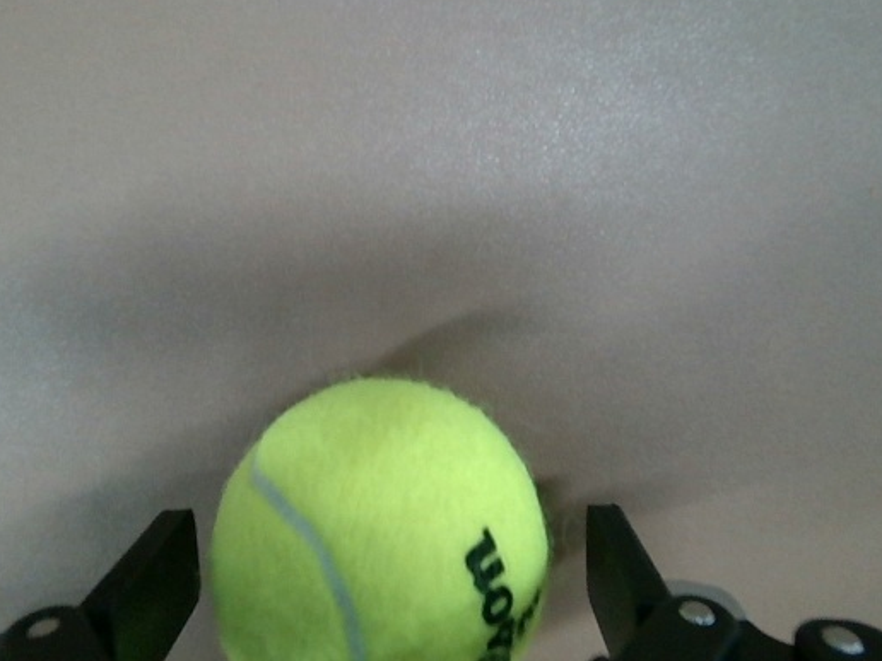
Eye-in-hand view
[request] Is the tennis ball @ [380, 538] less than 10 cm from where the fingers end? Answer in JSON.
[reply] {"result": true}
